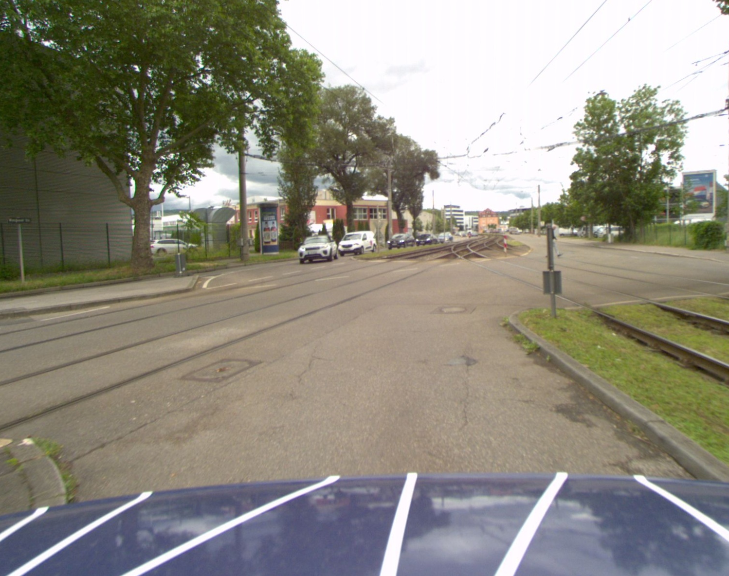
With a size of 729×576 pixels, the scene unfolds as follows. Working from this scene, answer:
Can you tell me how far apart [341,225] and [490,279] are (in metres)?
42.1

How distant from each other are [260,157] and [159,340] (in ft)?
83.4

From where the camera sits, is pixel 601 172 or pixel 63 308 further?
pixel 601 172

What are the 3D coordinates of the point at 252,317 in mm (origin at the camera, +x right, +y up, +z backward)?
(-2322, -602, -10007)

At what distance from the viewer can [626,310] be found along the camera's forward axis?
25.4ft

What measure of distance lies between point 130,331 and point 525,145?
2273 centimetres

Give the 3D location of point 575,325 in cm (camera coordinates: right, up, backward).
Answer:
(319, -56, -636)

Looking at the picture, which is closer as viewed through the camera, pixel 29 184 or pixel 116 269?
pixel 116 269

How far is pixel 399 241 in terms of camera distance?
42850mm

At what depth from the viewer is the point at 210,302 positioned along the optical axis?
40.4ft

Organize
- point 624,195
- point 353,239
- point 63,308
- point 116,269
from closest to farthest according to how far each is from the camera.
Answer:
point 63,308
point 116,269
point 353,239
point 624,195

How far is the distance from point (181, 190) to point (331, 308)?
69.5 ft

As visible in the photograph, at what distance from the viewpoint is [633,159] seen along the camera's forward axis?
35.6m

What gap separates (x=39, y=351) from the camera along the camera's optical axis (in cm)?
786

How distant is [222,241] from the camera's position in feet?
128

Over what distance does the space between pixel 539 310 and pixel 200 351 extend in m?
5.46

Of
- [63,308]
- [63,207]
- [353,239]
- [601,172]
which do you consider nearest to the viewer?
[63,308]

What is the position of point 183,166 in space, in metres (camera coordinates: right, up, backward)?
(-10.86, 7.54, -28.09)

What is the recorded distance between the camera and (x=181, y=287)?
608 inches

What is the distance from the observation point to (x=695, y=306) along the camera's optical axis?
25.7 ft

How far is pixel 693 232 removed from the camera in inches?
1072

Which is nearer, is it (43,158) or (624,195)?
(43,158)

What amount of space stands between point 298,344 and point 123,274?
1846 cm
